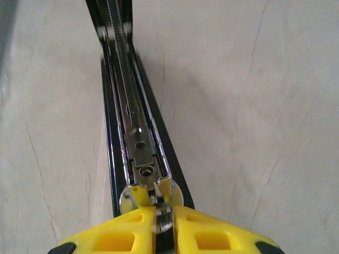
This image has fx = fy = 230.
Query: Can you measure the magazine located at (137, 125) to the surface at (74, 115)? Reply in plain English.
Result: About 11.8 cm.
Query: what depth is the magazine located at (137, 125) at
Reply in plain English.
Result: Roughly 9.3 cm from the viewpoint.
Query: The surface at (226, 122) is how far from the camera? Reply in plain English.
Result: Estimated at 17.2 cm.
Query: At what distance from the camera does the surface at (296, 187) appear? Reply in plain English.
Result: Somewhere near 15.5 cm.
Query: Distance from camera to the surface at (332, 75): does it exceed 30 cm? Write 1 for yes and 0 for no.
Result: 0
